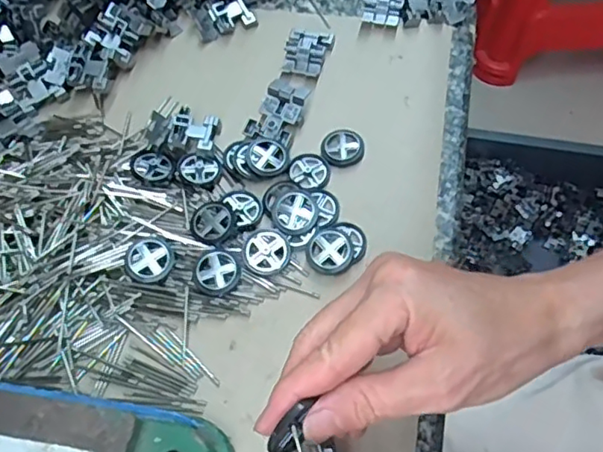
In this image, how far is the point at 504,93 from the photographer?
1297mm

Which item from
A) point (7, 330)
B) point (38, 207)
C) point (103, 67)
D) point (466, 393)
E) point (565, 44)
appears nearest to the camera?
point (466, 393)

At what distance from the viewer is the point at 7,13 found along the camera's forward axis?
433mm

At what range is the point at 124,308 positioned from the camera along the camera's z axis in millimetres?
336

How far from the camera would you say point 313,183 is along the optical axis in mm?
373

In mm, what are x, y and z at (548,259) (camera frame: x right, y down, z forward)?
(412, 55, 980)

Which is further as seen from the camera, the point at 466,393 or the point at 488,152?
the point at 488,152

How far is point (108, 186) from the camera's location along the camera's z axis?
0.370 m

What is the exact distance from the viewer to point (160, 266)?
34.3cm

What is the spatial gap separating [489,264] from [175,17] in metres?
0.688

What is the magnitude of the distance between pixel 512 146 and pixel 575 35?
1.348 ft

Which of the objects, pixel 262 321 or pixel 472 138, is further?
pixel 472 138

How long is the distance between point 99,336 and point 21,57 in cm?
21.6

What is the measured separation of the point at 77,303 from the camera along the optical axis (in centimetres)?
33.6

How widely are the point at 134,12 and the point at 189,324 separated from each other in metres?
0.239

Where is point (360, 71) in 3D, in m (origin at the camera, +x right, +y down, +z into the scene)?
(0.042, -0.108, 0.416)

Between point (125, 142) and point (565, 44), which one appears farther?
point (565, 44)

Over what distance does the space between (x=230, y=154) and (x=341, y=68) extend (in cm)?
10.4

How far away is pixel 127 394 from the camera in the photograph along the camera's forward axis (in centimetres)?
31.6

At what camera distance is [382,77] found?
41.3 centimetres

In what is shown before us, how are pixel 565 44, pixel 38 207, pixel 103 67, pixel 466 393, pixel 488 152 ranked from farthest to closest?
pixel 565 44
pixel 488 152
pixel 103 67
pixel 38 207
pixel 466 393

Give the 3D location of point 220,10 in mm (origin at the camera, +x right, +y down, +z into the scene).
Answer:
(-60, -160, 441)

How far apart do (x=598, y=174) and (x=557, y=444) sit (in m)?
0.653
